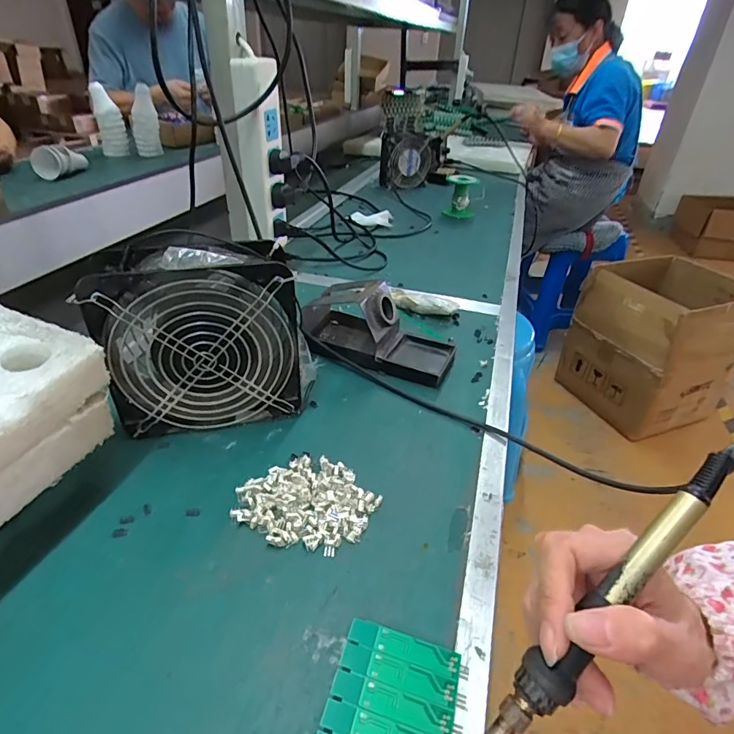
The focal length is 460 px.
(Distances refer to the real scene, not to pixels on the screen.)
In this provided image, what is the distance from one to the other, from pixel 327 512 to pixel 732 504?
5.032 ft

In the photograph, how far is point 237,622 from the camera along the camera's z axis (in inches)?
10.72

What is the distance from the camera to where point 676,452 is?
1.499 m

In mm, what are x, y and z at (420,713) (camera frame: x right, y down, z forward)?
(27, 175, 232)

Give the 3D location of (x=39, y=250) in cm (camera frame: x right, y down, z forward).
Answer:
(-42.9, -15.3, 60.2)

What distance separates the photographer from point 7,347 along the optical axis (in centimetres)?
28.7

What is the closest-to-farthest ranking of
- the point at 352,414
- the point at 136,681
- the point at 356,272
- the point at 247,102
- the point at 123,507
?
the point at 136,681, the point at 123,507, the point at 352,414, the point at 247,102, the point at 356,272

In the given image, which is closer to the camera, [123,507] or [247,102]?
[123,507]

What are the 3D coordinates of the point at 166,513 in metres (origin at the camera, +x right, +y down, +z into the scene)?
(-0.146, 0.106, 0.334)

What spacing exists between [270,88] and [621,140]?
4.924 feet

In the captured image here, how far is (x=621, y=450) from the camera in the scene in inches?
59.86

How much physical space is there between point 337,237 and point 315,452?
499 mm

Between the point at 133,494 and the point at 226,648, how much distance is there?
0.142 m

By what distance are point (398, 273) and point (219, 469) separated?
1.427 ft

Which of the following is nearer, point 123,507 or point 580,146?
point 123,507

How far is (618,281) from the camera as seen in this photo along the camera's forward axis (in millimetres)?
1531

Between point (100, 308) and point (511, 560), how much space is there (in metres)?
1.107

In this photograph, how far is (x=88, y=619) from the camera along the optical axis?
0.271 m

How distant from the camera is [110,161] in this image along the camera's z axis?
1308 mm

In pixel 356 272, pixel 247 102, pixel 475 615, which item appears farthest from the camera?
pixel 356 272

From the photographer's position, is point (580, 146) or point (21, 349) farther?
point (580, 146)

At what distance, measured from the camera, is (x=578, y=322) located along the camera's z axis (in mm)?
1601

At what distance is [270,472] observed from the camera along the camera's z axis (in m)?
0.361
